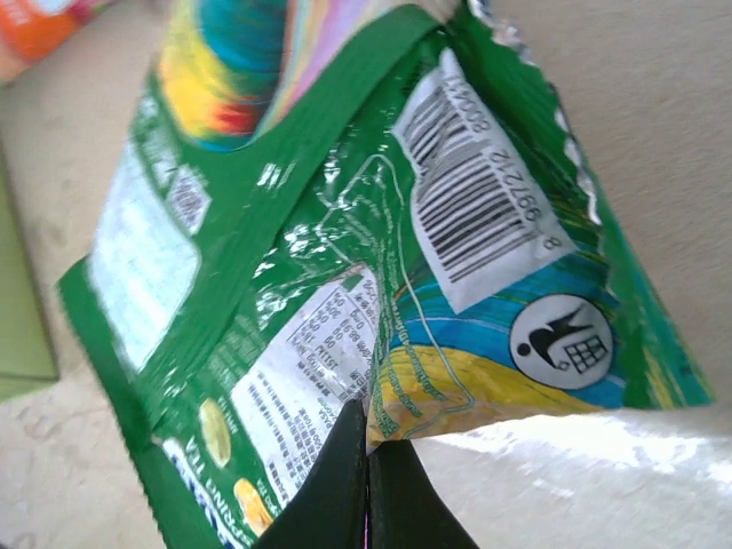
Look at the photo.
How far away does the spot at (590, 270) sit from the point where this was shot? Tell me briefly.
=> Close to 71 millimeters.
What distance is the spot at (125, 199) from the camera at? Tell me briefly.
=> 135 millimeters, roughly.
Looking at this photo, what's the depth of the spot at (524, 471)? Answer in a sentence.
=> That's 110 millimeters.
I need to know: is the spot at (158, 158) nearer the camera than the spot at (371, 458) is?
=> No
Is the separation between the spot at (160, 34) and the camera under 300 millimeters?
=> Yes
